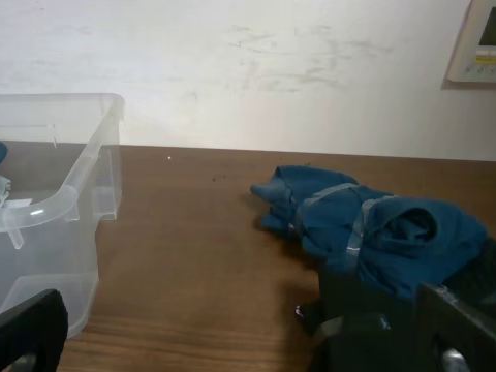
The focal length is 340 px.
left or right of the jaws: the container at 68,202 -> Left.
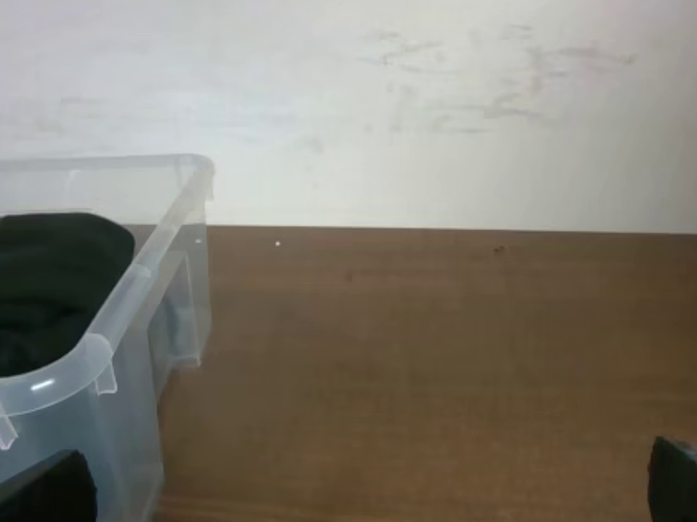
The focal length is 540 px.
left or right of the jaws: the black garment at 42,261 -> Left.
